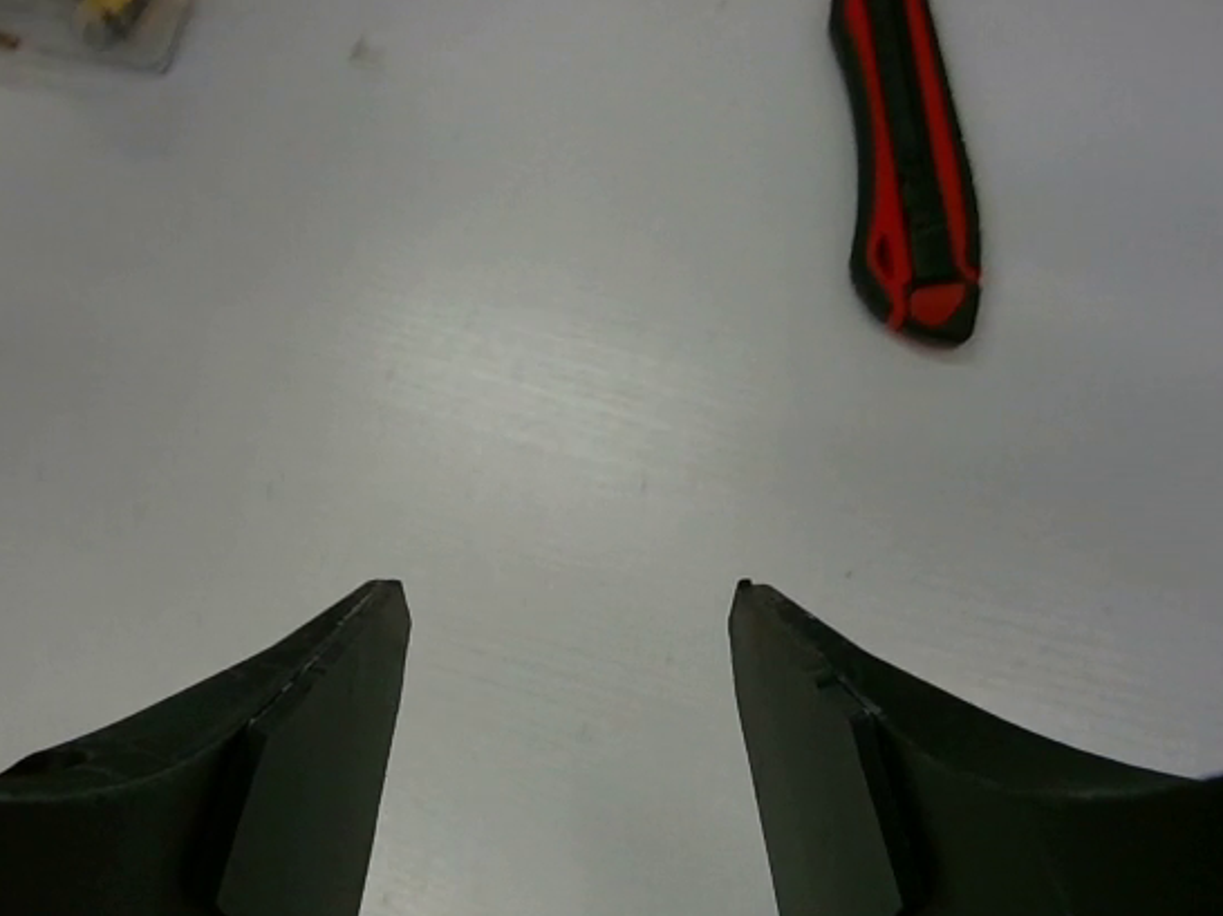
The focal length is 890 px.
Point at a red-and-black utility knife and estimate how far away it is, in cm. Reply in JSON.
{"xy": [917, 225], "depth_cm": 27.3}
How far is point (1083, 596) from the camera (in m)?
0.262
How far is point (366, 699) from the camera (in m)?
0.121
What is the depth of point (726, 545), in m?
0.285
